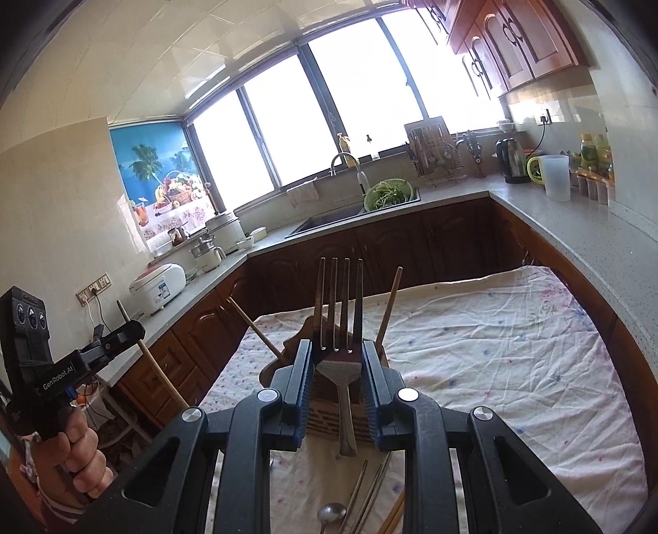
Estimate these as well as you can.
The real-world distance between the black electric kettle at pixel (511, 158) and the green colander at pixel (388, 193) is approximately 74.1 centimeters.
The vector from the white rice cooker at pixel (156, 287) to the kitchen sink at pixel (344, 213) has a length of 126.1 centimeters.
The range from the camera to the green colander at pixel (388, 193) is 139.1 centimeters.
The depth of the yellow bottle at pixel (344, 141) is 155.8 centimeters.
